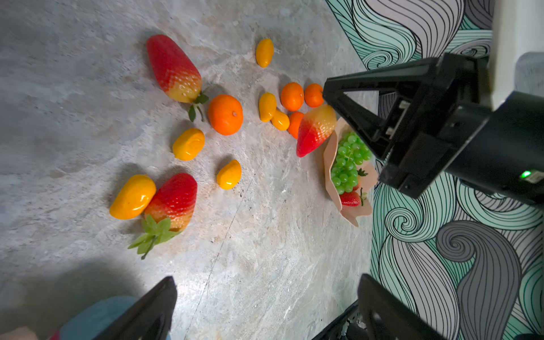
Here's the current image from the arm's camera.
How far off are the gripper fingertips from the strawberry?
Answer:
Approximately 5.7 inches.
